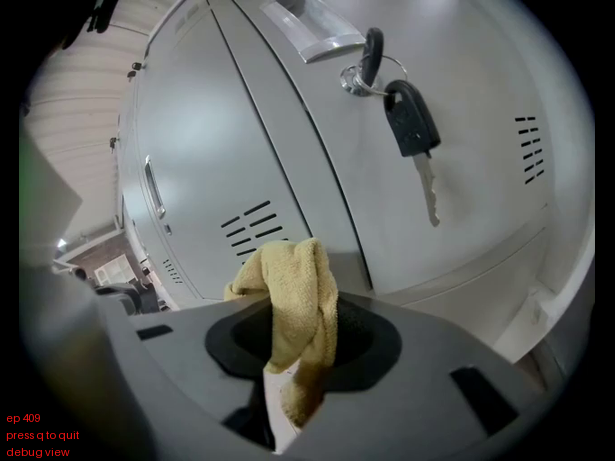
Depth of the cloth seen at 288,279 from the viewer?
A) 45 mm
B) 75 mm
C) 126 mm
B)
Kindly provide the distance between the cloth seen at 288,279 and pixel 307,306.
19 mm
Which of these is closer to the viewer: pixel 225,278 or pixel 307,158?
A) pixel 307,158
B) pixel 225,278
A)
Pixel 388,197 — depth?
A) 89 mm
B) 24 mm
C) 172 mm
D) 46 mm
A)
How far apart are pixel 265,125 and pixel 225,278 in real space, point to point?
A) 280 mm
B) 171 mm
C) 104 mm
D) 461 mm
B)
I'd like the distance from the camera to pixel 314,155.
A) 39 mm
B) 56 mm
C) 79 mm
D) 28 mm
C)
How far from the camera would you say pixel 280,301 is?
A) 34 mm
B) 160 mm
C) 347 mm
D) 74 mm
D)
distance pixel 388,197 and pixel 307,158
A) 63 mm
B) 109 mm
A)
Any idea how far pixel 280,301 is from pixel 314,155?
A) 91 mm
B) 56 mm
A)
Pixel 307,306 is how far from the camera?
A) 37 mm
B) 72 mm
B)
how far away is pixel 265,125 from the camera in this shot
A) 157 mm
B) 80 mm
B)
